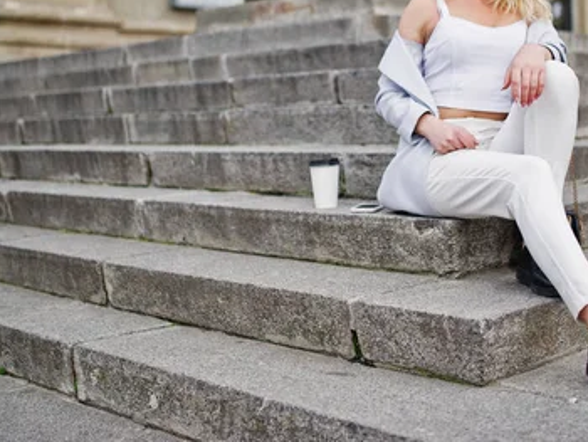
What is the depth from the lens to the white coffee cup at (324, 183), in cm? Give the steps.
Opposite edges: (324, 157), (324, 209)
Physical size parallel to the image plane ≈ 20.9 cm
Size in the image = 209 - 157 = 52 px
Focal length ≈ 940 px
Distance from the camera = focal length * physical size / size in the image = 940 * 20.9 / 52 = 377.8 cm
